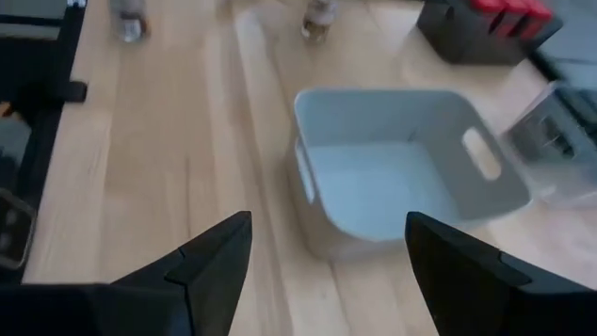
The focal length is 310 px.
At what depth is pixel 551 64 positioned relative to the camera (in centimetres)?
53.1

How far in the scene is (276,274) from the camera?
0.833ft

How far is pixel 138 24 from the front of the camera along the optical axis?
1.160ft

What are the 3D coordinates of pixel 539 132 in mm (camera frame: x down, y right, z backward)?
(-44, 296, -369)

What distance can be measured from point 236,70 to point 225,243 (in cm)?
33.7

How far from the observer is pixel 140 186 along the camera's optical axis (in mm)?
270

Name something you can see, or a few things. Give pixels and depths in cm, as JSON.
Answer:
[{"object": "grey bin", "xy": [411, 178], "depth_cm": 34.3}]

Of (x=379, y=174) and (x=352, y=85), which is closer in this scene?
(x=379, y=174)

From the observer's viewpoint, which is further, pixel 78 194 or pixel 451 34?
pixel 451 34

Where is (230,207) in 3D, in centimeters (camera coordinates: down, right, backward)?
(3.6, -6.2, -27.8)

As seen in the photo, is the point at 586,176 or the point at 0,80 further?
the point at 586,176

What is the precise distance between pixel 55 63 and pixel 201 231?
245mm

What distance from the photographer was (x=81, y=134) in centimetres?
28.6

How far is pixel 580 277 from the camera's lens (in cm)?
31.8

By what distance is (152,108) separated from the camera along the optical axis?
31.9cm

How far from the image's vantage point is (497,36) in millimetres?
470

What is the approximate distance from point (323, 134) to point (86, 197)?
0.736 feet

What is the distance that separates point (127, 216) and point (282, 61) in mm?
266
